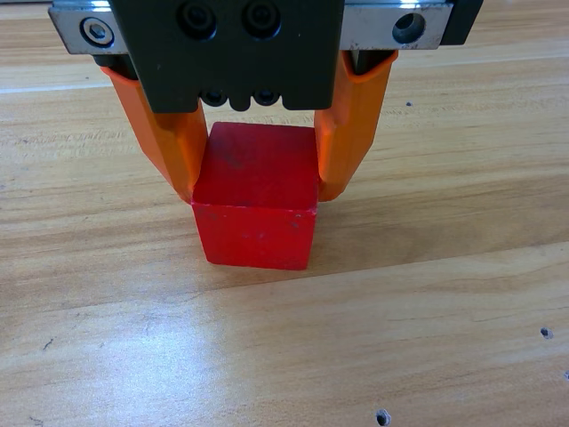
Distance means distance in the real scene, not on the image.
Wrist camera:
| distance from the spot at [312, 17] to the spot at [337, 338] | 104mm |
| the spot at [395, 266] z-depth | 144mm |
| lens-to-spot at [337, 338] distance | 126mm |
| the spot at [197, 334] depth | 125mm |
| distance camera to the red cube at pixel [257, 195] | 116mm |
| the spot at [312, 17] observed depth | 63mm |
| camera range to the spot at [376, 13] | 73mm |
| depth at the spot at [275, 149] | 129mm |
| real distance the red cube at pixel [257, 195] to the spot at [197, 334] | 55mm |
